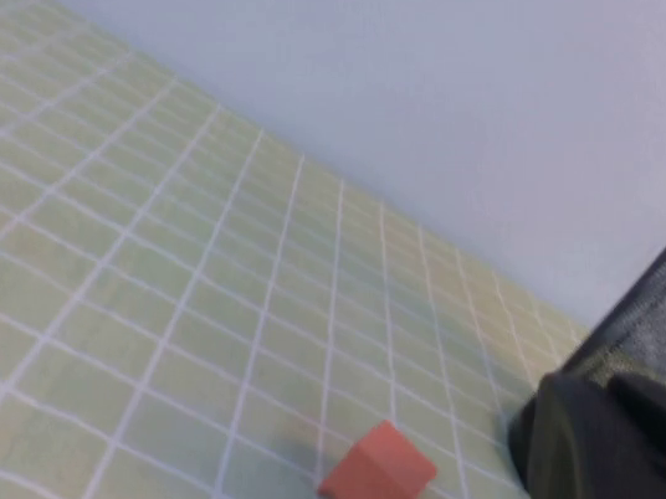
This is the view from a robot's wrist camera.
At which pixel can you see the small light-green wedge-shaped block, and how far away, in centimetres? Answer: No small light-green wedge-shaped block in view.
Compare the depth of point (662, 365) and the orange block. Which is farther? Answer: point (662, 365)
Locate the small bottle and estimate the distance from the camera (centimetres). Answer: Not found.
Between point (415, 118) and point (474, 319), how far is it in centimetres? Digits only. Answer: 22.8
